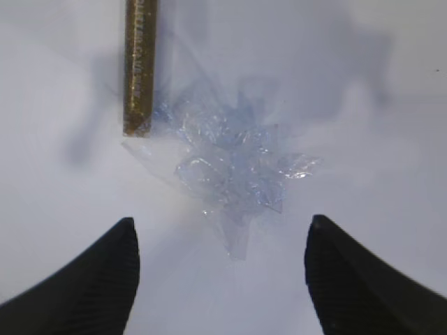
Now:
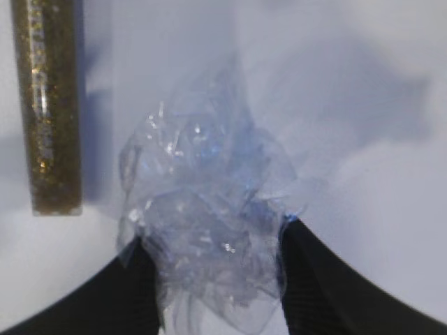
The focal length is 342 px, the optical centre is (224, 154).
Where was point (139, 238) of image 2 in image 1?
on the gripper
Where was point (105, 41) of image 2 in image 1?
[171, 31]
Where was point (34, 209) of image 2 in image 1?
[124, 131]
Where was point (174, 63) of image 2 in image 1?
[210, 46]
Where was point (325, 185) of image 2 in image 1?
[308, 135]
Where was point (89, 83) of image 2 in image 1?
[160, 56]
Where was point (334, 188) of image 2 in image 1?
[314, 137]
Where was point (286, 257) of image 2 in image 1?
on the gripper
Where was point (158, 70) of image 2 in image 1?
[200, 49]
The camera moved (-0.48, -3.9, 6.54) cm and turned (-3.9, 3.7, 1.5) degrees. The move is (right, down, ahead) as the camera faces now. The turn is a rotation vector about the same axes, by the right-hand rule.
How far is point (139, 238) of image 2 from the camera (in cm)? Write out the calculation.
In image 1: it moves with the camera, so can't triangulate
Estimated depth ≈ 9.9 cm
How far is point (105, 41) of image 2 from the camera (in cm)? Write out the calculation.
In image 1: (171, 31)
Lens distortion: small
Corrected for the turn = (171, 31) rotated by (3.9, -3.7, -1.5) degrees = (143, 4)
Shift in x = 143 − 105 = 38 px
Pixels from centre = 143 − 224 = -81 px
Depth = (focal length × move right − pixels from centre × move ahead) / shift = (342 × (-0.48) − (-81) × 6.54) / 38 = (-164.16 − (-529.74)) / 38 = 365.58 / 38 = 9.6 cm
